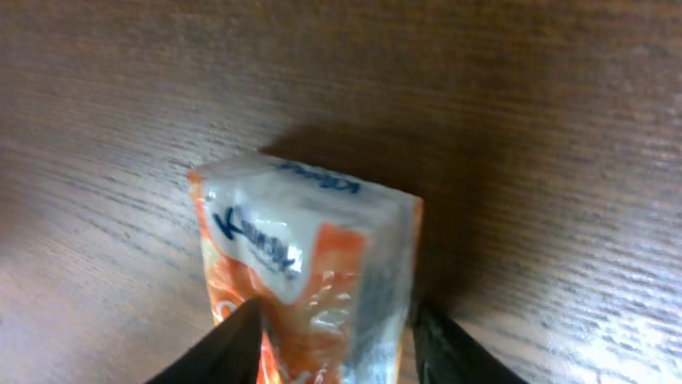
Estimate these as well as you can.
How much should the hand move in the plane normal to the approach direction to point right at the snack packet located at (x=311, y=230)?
0.2 inches left and 1.4 inches up should do it.
